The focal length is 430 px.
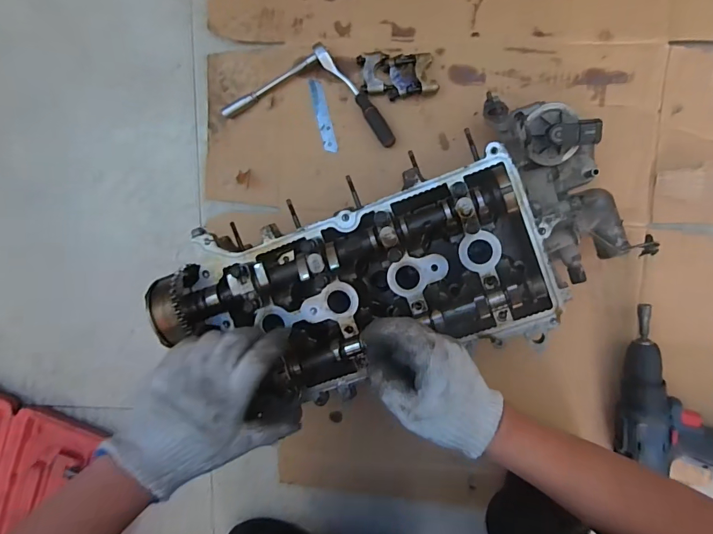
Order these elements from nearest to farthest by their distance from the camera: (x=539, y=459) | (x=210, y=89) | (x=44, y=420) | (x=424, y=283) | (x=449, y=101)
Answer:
(x=539, y=459)
(x=424, y=283)
(x=449, y=101)
(x=210, y=89)
(x=44, y=420)

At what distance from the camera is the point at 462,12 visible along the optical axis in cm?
50.5

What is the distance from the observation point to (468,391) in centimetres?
35.3

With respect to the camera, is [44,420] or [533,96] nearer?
[533,96]

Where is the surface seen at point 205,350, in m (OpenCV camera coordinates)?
(-0.132, 0.074, 0.393)

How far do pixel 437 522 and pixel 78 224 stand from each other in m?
0.648

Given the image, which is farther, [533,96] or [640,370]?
[533,96]

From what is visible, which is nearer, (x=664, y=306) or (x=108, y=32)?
(x=664, y=306)

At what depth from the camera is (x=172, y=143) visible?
2.048 feet

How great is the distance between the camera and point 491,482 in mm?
534

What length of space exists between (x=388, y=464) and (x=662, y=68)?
59.4cm

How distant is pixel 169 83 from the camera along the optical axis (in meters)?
0.618

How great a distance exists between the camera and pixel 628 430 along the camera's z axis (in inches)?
18.20

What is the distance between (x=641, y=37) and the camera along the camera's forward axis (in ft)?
1.515

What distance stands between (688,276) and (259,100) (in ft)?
1.872

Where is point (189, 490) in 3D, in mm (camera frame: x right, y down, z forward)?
(-238, 324, 642)

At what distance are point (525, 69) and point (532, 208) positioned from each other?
21.3cm

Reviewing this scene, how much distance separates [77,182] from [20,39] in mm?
209

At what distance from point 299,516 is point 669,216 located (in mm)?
631

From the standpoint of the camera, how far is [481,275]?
1.339ft

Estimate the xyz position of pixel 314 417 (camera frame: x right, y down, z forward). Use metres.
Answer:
(-0.054, 0.206, 0.589)

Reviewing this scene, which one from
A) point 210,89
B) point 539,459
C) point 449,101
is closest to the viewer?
point 539,459

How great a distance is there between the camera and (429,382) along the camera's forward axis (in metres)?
0.349
